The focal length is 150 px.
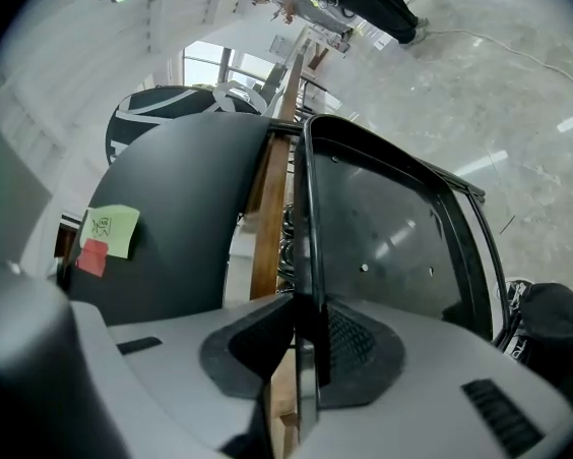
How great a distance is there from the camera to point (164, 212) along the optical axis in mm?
147

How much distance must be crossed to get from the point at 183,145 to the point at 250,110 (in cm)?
16.0

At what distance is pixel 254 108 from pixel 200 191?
0.22 m

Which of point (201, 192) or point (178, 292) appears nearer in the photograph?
point (178, 292)

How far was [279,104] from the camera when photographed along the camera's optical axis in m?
0.25

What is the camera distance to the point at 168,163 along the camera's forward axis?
0.519 ft

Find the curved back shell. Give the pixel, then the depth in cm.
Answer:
(181, 218), 15.0 cm

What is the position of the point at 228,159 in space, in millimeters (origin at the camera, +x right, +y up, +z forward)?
(-73, 84, 173)

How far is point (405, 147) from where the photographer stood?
66.7 cm

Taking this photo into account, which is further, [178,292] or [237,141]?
[237,141]

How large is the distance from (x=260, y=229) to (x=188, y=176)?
0.11 meters

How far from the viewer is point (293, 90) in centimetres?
27.2

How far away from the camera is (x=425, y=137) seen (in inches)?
21.56

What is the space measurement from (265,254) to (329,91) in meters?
2.62

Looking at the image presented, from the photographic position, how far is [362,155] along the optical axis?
169 millimetres

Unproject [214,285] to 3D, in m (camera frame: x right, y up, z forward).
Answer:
(-0.075, -0.058, 0.151)

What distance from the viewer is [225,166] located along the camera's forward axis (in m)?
0.17

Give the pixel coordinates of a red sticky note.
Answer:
(92, 259)

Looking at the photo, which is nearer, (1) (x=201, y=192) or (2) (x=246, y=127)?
(1) (x=201, y=192)
